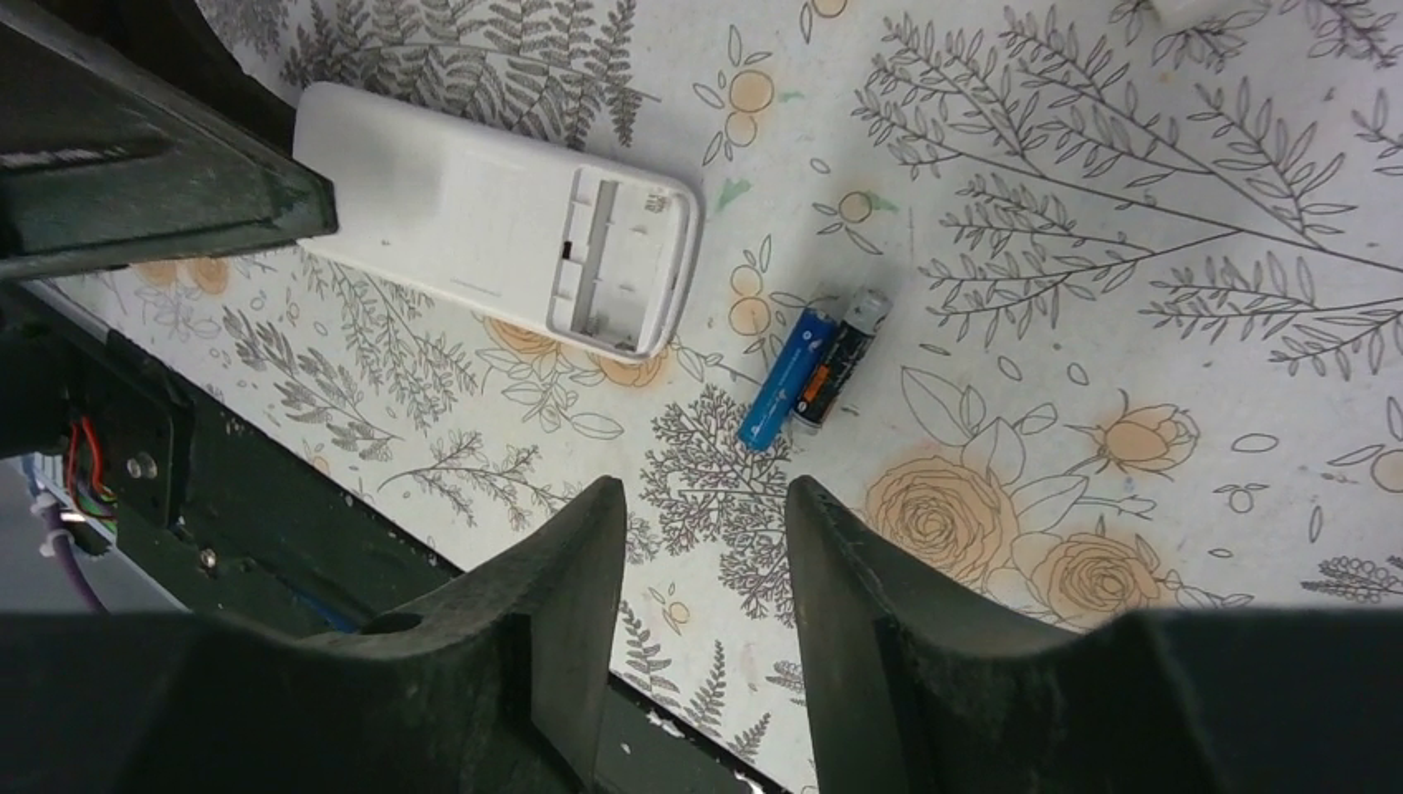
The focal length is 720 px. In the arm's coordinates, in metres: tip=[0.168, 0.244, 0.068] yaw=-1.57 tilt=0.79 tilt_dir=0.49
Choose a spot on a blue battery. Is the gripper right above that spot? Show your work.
Blue battery: pixel (811, 334)
Spot straight below the gripper: (805, 428)
Offset right in the picture ≈ 0.005 m
Offset up in the picture ≈ 0.028 m
Picture right, in the arm's axes = (cos(yaw), sin(yaw)) = (cos(-1.57), sin(-1.57)) = (0.001, -1.000)
Picture up, in the arm's axes = (-sin(yaw), cos(yaw)) = (1.000, 0.001)
Move = offset right · picture right + offset up · picture up = 0.005 · (0.001, -1.000) + 0.028 · (1.000, 0.001) = (0.028, -0.005) m
Goal = tip + move = (0.168, 0.244) + (0.028, -0.005) = (0.196, 0.239) m
Length of the move = √(0.028² + (-0.005)²) = 0.028 m
Lined up (within 0.02 m)? 0.028 ≥ 0.02, so no
